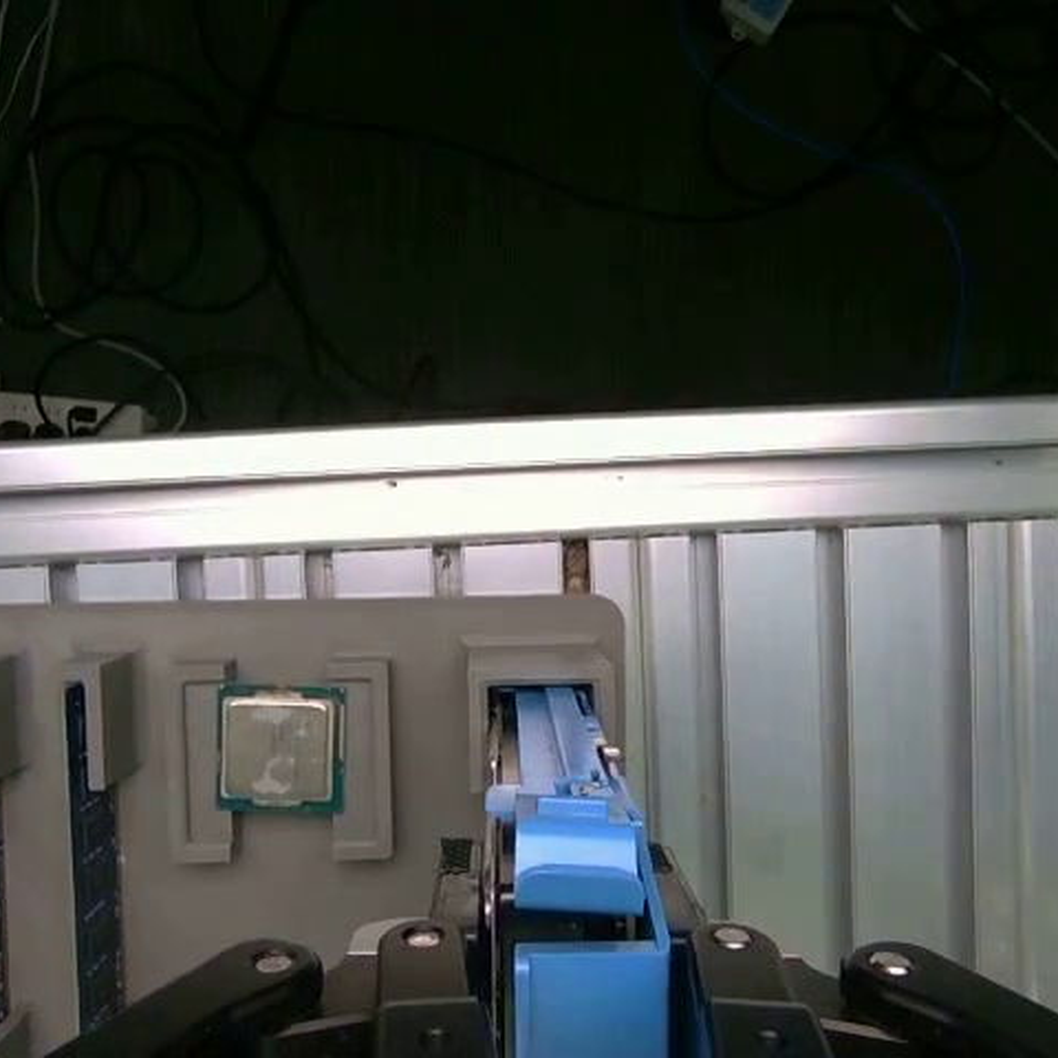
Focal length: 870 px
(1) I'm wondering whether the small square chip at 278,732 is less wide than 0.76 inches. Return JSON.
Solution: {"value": false}
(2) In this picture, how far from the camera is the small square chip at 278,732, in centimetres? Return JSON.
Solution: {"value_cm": 25.2}
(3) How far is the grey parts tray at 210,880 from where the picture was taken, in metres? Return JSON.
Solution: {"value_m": 0.265}
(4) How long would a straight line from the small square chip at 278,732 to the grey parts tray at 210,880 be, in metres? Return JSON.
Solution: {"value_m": 0.055}
